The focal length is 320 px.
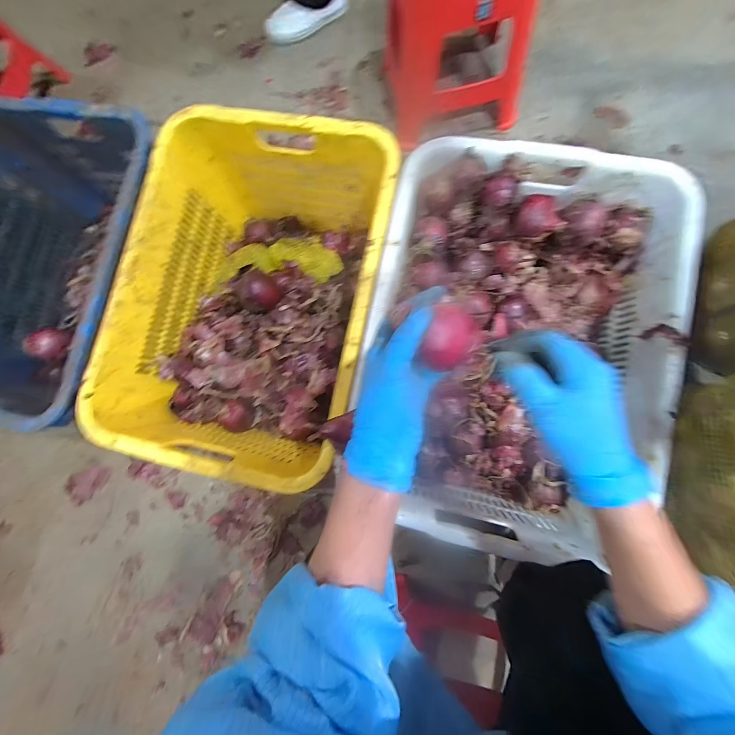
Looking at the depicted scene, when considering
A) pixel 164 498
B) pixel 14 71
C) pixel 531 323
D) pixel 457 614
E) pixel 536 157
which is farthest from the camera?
pixel 14 71

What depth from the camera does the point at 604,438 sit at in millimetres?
232

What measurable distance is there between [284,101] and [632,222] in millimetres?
954

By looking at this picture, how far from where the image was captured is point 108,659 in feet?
2.528

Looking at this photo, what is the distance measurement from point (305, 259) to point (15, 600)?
3.657 ft

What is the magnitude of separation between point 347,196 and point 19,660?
136.0cm

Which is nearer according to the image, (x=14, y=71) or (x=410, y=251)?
(x=410, y=251)

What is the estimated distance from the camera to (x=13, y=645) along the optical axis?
78.9 centimetres

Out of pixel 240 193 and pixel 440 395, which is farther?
pixel 240 193

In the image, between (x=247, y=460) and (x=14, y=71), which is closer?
(x=247, y=460)

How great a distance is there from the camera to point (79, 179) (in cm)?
85.0

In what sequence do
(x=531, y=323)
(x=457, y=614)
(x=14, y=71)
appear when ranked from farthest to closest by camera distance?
(x=14, y=71), (x=457, y=614), (x=531, y=323)

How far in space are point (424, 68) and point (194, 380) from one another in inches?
32.19

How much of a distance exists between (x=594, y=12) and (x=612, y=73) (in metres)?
0.197

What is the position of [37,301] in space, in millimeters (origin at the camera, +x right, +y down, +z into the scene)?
(-856, -172, 828)

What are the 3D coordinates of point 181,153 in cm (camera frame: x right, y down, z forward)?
(-35.0, -40.4, 60.3)

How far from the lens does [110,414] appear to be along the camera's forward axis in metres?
0.557

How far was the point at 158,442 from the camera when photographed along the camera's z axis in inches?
20.31

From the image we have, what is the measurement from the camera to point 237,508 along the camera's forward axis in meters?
0.782

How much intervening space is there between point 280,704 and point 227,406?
491 mm

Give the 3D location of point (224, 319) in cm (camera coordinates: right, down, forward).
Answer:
(-29.5, -10.0, 66.1)

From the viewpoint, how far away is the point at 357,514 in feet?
0.819

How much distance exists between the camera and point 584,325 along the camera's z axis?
58.8 centimetres
